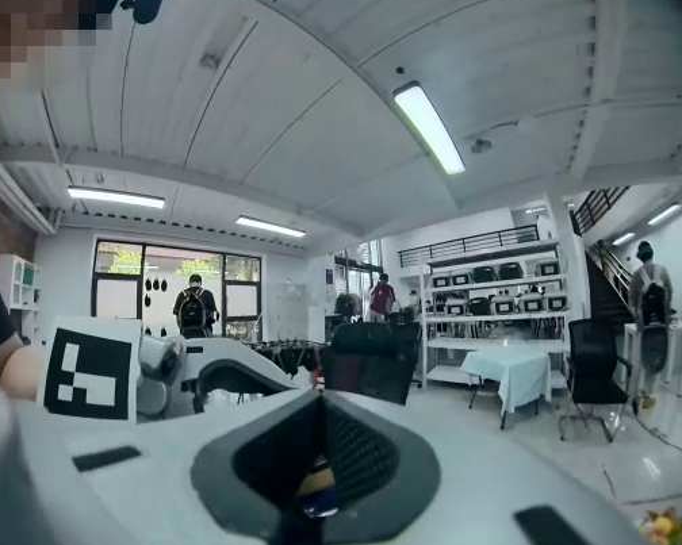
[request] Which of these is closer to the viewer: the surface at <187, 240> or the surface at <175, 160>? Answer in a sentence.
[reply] The surface at <175, 160> is the nearer one.
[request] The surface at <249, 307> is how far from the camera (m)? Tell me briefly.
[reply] Roughly 4.45 m from the viewpoint.
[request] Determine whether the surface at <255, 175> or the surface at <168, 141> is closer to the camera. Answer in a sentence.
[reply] The surface at <168, 141> is closest.
